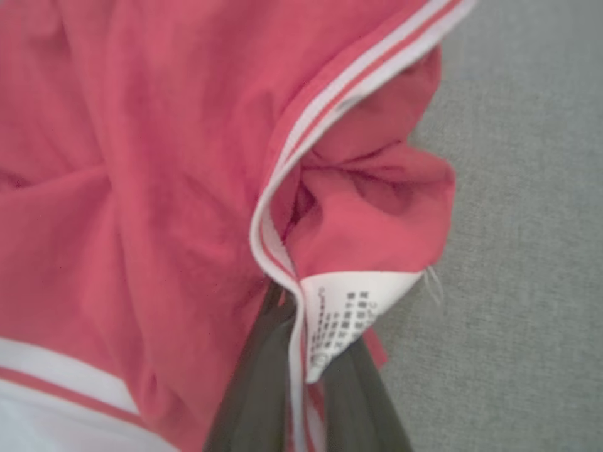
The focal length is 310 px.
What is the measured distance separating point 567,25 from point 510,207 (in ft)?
0.387

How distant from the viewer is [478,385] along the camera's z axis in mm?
106

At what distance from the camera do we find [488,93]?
5.41 inches

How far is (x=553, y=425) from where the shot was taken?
105 mm

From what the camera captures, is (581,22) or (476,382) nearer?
(476,382)

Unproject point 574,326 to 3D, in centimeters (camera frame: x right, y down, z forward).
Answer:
(10.7, 3.9, 11.4)

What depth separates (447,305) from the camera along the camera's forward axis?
112 millimetres

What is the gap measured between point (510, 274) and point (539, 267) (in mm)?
13

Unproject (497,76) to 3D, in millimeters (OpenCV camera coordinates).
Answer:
(91, -69, 141)

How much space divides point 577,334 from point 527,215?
50mm

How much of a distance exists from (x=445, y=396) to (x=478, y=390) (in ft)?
0.042

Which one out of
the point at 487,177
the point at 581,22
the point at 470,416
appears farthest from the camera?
the point at 581,22

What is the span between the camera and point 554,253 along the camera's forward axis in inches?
4.71

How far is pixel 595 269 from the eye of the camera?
4.71 inches

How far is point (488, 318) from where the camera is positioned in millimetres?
112

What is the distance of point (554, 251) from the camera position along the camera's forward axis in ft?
0.394

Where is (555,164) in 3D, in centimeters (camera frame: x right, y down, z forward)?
(11.0, -2.7, 13.0)

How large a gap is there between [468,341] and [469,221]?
0.151ft

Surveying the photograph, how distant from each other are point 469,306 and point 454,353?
0.060 feet

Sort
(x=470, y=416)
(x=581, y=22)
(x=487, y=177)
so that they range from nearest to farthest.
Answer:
(x=470, y=416), (x=487, y=177), (x=581, y=22)

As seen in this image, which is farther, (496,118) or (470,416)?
(496,118)

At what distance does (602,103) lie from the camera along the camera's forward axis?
14.2 cm
